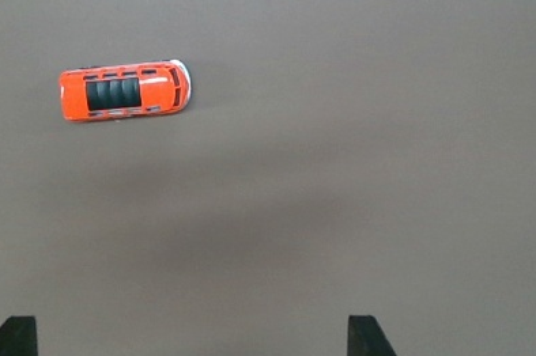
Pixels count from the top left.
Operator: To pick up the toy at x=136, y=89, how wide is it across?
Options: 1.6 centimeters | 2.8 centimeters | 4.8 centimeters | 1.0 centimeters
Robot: 4.8 centimeters
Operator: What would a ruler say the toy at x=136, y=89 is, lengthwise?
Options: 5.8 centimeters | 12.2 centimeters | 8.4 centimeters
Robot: 12.2 centimeters
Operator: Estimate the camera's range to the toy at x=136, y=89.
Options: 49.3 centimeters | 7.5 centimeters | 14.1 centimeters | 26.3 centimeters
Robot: 49.3 centimeters
